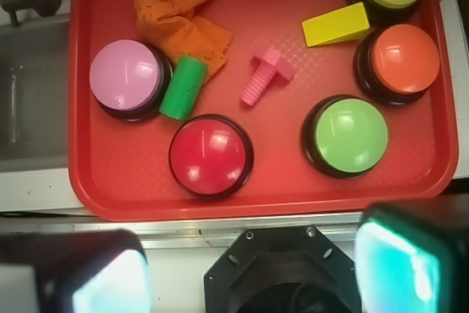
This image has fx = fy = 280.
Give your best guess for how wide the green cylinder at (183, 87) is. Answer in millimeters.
28

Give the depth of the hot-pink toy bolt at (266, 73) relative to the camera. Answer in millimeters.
276

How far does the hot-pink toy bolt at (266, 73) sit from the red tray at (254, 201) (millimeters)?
129

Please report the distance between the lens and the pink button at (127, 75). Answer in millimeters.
267

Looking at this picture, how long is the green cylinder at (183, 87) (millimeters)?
61

